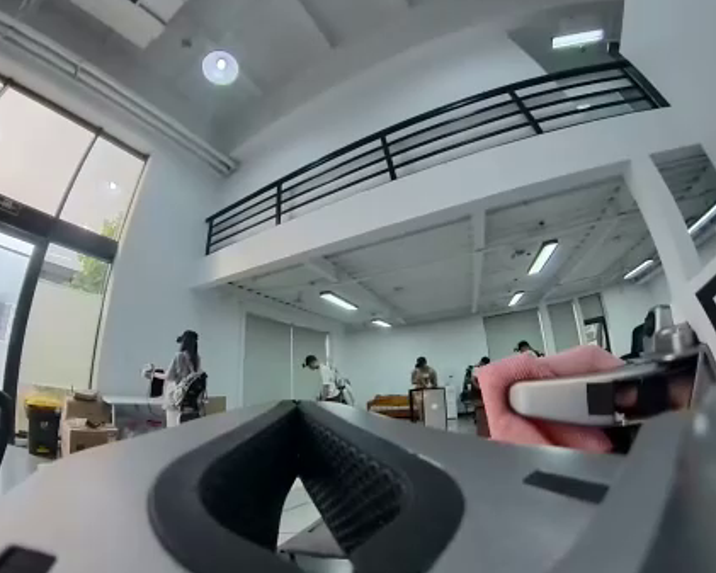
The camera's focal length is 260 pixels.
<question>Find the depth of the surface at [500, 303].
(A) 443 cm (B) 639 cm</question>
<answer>B</answer>
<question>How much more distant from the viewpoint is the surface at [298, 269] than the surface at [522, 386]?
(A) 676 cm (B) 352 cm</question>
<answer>B</answer>
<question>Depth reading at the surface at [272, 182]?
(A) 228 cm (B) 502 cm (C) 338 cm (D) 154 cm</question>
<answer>C</answer>
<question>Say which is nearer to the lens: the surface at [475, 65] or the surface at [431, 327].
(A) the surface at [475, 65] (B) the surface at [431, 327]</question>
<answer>A</answer>
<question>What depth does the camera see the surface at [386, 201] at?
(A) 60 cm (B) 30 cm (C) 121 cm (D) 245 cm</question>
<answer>D</answer>
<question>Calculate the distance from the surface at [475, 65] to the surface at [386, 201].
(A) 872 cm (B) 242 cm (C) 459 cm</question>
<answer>B</answer>
